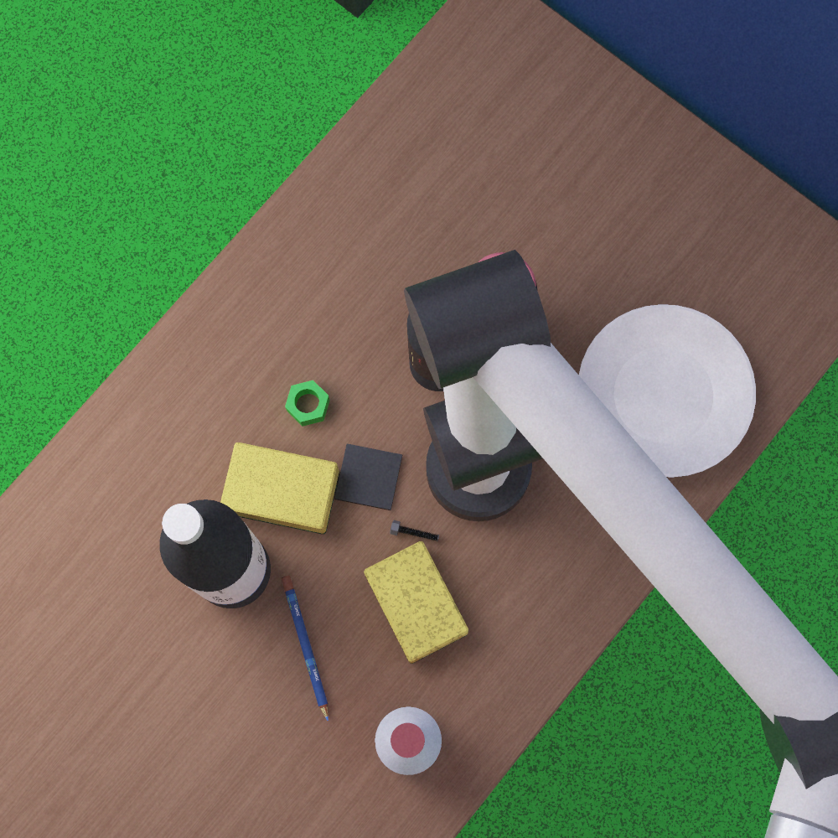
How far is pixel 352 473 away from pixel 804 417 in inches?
38.15

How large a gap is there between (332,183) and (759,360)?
1.557ft

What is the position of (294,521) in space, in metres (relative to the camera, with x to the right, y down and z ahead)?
(-0.120, 0.099, 1.437)

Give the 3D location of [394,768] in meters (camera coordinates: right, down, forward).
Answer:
(-0.022, 0.313, 1.336)

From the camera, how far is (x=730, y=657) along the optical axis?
3.605 ft

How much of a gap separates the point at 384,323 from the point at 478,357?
46.6cm

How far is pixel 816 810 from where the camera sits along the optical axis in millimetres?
1083

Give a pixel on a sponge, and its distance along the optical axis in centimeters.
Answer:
[416, 602], 142.1 centimeters

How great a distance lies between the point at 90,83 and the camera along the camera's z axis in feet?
7.68

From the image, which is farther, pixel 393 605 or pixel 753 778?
pixel 753 778

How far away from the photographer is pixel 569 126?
1.57 m

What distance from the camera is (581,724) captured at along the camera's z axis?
2.11m

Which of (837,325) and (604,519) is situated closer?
(604,519)

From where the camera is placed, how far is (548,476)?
1.48m

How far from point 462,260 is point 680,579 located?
0.55 meters

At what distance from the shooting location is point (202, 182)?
7.551 ft

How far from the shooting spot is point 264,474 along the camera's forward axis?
144.7 centimetres

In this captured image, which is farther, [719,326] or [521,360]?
[719,326]
